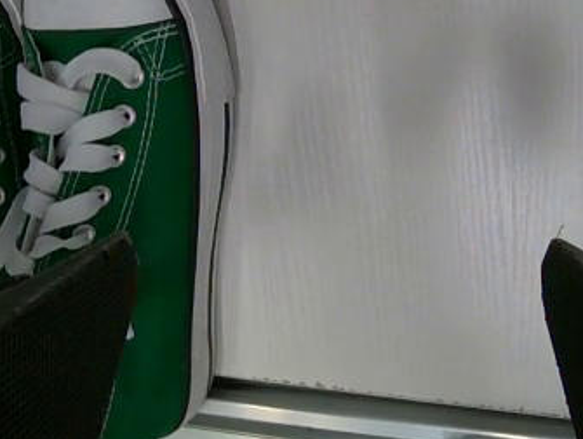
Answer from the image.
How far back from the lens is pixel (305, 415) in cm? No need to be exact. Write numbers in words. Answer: Thirty-five centimetres.
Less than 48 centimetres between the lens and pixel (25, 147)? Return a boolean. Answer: True
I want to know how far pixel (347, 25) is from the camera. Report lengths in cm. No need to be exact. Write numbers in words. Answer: Twenty-eight centimetres.
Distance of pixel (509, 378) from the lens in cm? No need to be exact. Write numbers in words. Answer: Thirty centimetres.
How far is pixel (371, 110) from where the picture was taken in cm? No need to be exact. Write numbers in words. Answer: Twenty-eight centimetres.
